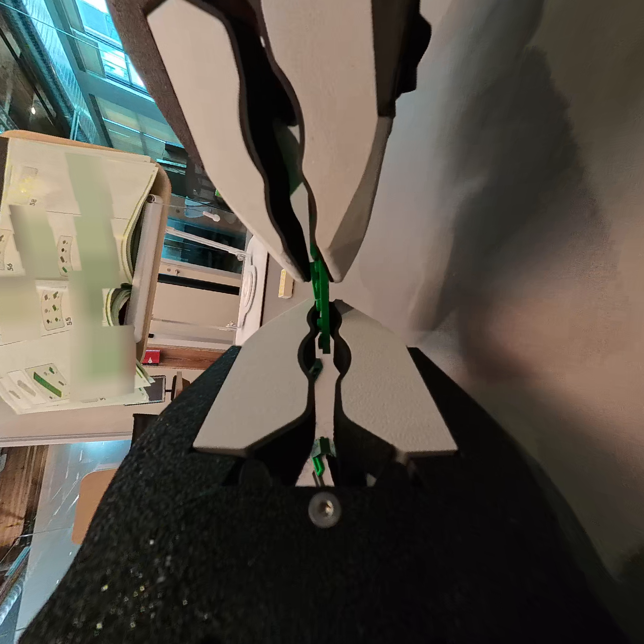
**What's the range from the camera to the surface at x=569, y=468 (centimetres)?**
8 centimetres

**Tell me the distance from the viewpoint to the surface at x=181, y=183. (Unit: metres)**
4.66 metres

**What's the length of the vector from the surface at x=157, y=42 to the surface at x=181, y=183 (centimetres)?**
565 centimetres

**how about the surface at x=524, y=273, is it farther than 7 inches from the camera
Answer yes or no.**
No

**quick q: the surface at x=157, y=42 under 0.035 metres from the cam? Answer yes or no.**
No

